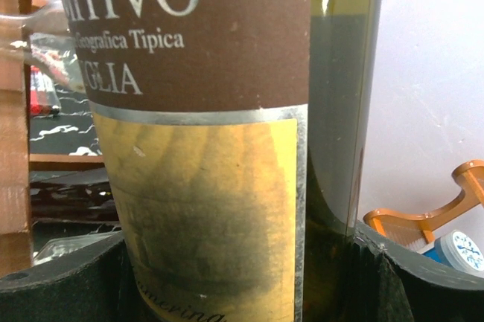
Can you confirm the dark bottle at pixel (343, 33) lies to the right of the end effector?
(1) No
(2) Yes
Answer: (2) Yes
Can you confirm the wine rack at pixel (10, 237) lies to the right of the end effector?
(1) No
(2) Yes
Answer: (1) No
